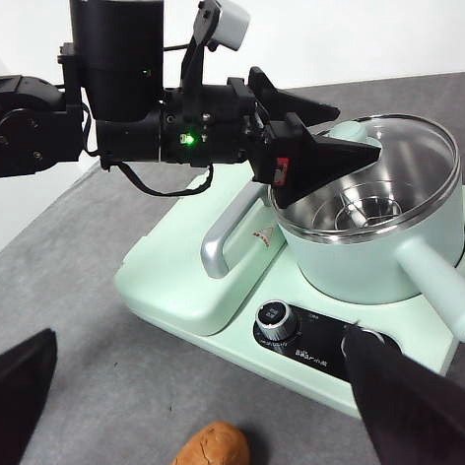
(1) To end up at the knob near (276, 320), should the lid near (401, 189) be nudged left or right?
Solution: Left.
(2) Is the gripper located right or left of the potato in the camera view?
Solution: Left.
